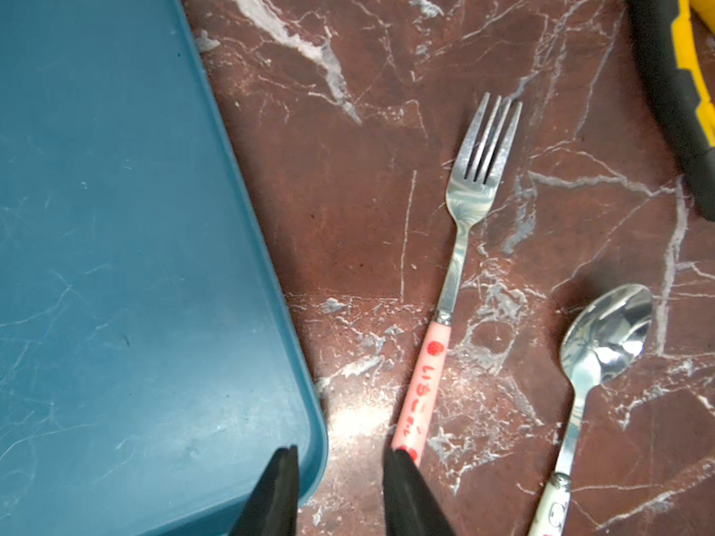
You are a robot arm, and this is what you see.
(1) Which of the spoon located at 604,338 or the pink strawberry-handled fork located at 481,160 leaves more empty space between itself and the top of the image?
Solution: The spoon
(2) For the spoon located at 604,338 to have a smaller x coordinate than the pink strawberry-handled fork located at 481,160, which way must the x-axis increase across the image: right or left?
Solution: Left
(3) Which way should I push the pink strawberry-handled fork located at 481,160 to get it closer to the spoon located at 604,338: right or left, from the camera's view?
Solution: Right
